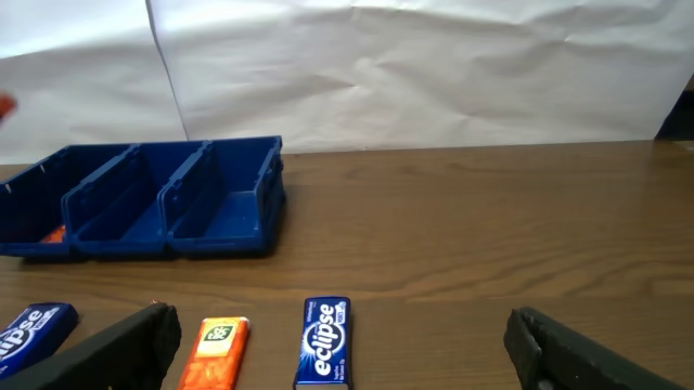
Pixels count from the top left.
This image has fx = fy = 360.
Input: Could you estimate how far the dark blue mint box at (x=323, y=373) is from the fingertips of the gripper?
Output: Around 168 mm to the dark blue mint box at (x=323, y=373).
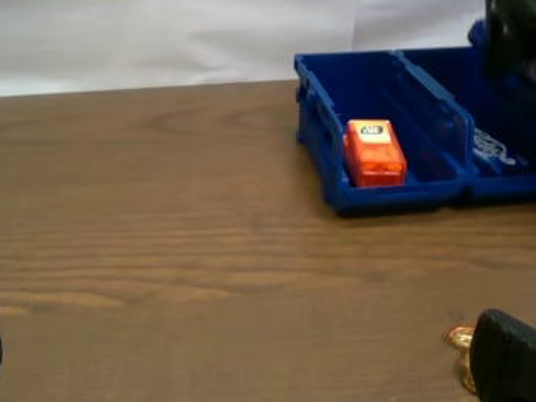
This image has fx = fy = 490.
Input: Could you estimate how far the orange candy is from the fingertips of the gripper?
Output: Around 321 mm to the orange candy.
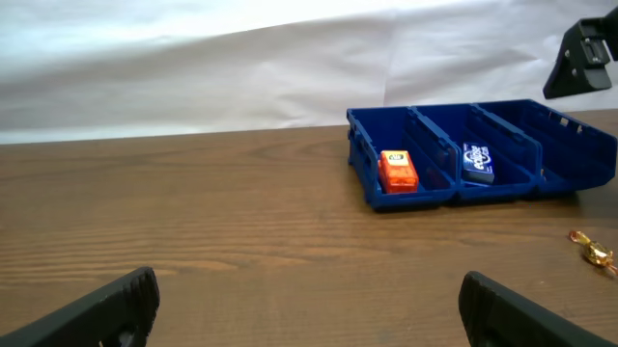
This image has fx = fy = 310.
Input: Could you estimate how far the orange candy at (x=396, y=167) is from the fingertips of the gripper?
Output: Around 320 mm to the orange candy at (x=396, y=167).
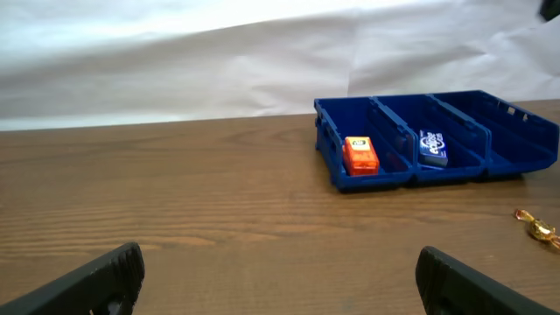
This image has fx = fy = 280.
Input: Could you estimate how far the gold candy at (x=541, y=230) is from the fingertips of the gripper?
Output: Around 363 mm to the gold candy at (x=541, y=230).
